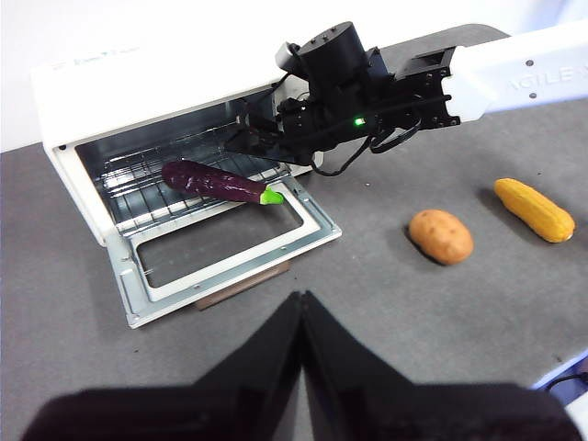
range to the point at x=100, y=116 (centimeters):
49.3
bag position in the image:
Not found.
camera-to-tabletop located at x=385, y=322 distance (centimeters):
52.7
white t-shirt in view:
No.
